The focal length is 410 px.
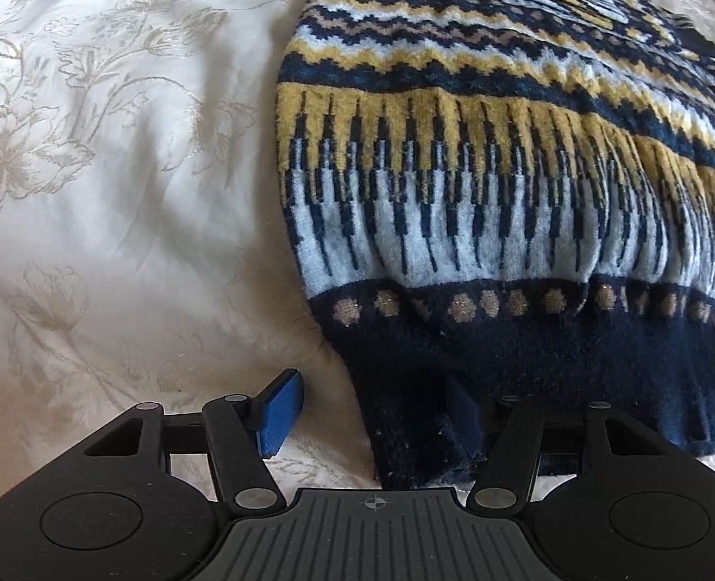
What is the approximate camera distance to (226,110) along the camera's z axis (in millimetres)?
158

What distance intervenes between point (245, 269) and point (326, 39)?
12.0cm

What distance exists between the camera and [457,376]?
13.0 centimetres

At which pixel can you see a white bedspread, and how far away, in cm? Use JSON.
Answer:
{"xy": [81, 169], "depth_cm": 15.1}

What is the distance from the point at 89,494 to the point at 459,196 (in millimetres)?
149

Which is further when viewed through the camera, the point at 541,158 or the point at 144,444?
the point at 541,158

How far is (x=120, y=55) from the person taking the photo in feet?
0.549

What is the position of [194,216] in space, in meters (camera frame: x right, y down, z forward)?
(-0.066, -0.029, 0.151)

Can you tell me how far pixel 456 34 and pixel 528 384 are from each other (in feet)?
0.614

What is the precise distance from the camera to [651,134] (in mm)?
169

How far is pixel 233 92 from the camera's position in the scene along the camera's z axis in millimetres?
161

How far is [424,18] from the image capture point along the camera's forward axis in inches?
7.82

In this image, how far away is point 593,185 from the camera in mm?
149

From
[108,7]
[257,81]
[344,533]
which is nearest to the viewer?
[344,533]

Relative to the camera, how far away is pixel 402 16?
195 mm

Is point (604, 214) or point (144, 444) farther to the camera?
point (604, 214)

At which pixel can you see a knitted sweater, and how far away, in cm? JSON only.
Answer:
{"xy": [488, 169], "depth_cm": 15.0}

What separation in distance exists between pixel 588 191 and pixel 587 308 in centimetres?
5.0

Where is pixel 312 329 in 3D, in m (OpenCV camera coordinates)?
(-0.017, 0.014, 0.148)
